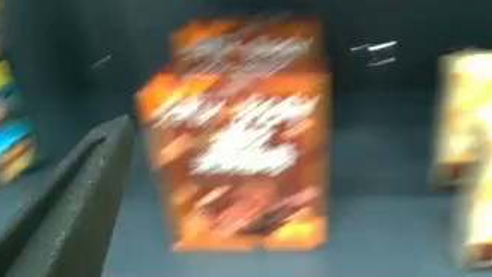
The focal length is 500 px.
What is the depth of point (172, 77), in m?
0.374
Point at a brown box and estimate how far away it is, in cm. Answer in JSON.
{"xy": [235, 103], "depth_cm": 38.2}
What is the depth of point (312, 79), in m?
0.367
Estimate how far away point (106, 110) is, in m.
0.644
